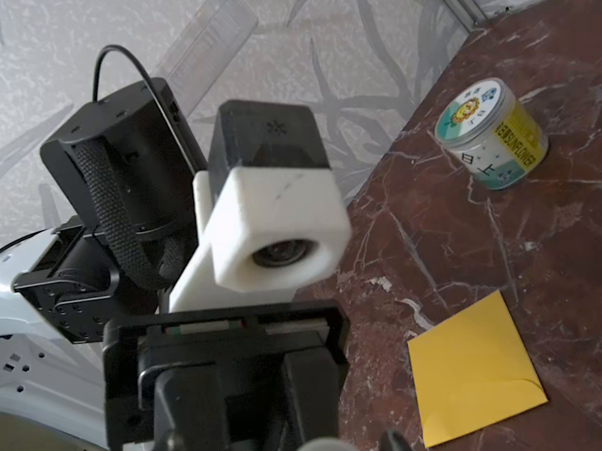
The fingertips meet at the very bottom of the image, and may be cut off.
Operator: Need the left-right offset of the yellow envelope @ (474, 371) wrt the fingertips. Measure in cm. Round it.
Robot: Looks like 17 centimeters to the right.
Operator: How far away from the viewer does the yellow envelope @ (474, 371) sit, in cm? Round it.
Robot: Maybe 36 centimeters.
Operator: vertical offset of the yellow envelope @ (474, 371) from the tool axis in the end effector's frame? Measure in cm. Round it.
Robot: Move the gripper 19 centimeters down.
